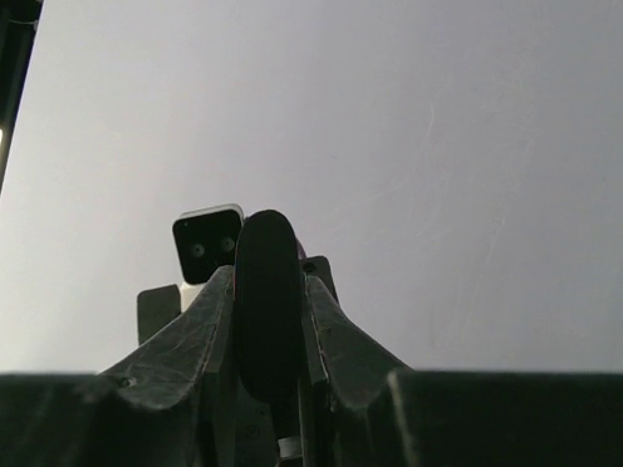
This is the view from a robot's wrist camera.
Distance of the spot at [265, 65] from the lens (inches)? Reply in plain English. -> It's 31 in away.
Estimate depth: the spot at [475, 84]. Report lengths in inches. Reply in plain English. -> That's 30 in.
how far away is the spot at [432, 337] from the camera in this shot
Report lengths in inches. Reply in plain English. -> It's roughly 31 in from the lens.
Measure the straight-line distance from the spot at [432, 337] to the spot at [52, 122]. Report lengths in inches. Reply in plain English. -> Approximately 26 in.
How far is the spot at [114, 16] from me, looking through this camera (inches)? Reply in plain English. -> 32 in.
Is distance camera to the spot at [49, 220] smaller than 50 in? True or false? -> True
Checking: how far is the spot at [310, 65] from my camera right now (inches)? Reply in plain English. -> 31 in from the camera.
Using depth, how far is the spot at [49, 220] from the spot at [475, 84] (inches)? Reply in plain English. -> About 27 in apart.
